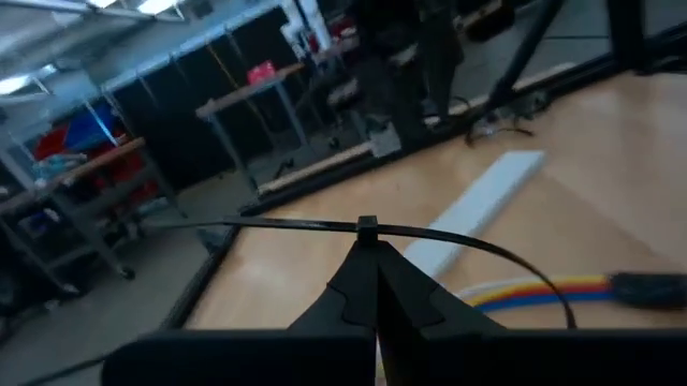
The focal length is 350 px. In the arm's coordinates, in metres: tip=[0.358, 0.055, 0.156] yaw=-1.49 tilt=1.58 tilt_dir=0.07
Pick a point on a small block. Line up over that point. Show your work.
Small block: pixel (366, 224)
Where the gripper would land: (378, 256)
Gap right in the picture ≈ 0.000 m
Gap up in the picture ≈ 0.001 m
Picture right, in the arm's axes = (cos(yaw), sin(yaw)) = (cos(-1.49), sin(-1.49)) = (0.081, -0.997)
Picture up, in the arm's axes = (-sin(yaw), cos(yaw)) = (0.997, 0.081)
Move = gap right · picture right + gap up · picture up = 0.000 · (0.081, -0.997) + 0.001 · (0.997, 0.081) = (0.001, 0.000) m
Target = tip + move = (0.358, 0.055) + (0.001, 0.000) = (0.359, 0.055) m
Distance to move = √(0.001² + 0.000²) = 0.001 m
Lined up already (within 0.02 m)? 0.001 < 0.02, so yes
